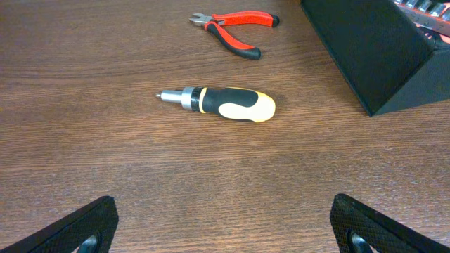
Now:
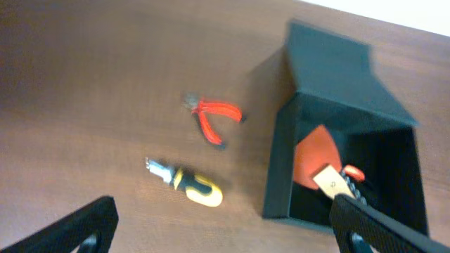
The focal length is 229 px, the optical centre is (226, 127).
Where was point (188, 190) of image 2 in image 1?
[220, 105]
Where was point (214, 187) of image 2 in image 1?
[258, 92]
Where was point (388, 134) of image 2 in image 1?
out of view
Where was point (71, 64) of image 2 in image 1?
[57, 21]
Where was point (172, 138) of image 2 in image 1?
[187, 62]
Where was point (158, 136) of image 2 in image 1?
[168, 64]
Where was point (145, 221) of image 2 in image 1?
[168, 166]
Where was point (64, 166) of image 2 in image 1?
[54, 120]
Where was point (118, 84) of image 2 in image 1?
[112, 26]
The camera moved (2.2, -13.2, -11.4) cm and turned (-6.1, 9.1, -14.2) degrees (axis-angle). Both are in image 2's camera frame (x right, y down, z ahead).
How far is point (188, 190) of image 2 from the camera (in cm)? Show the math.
Match in image 1: (220, 105)
Lens distortion: small
Corrected for the turn = (220, 105) rotated by (6.1, -9.1, 14.2) degrees = (192, 74)
Disparity in y = 74 − 190 = -116 px
Pixels from centre = 74 − 127 = -53 px
Depth = (focal length × move down − pixels from centre × move ahead) / disparity = (229 × (-13.2) − (-53) × (-11.4)) / (-116) = (-3022.8 − 604.2) / (-116) = -3627 / (-116) = 31.3 cm
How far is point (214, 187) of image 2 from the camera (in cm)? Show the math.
Match in image 1: (258, 92)
Lens distortion: small
Corrected for the turn = (258, 92) rotated by (6.1, -9.1, 14.2) degrees = (233, 72)
Disparity in y = 72 − 187 = -115 px
Pixels from centre = 72 − 127 = -55 px
Depth = (focal length × move down − pixels from centre × move ahead) / disparity = (229 × (-13.2) − (-55) × (-11.4)) / (-115) = (-3022.8 − 627) / (-115) = -3649.8 / (-115) = 31.7 cm
